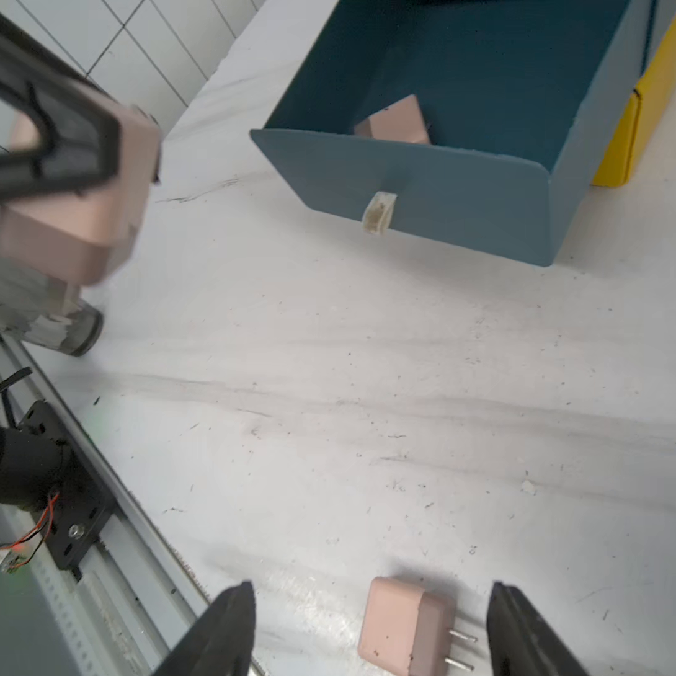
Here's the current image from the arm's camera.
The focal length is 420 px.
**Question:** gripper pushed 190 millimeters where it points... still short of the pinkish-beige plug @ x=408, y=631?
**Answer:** No.

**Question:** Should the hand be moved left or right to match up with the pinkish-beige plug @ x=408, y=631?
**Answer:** Right.

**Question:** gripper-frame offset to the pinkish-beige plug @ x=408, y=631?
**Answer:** 19 millimeters to the right, 127 millimeters down, 79 millimeters forward.

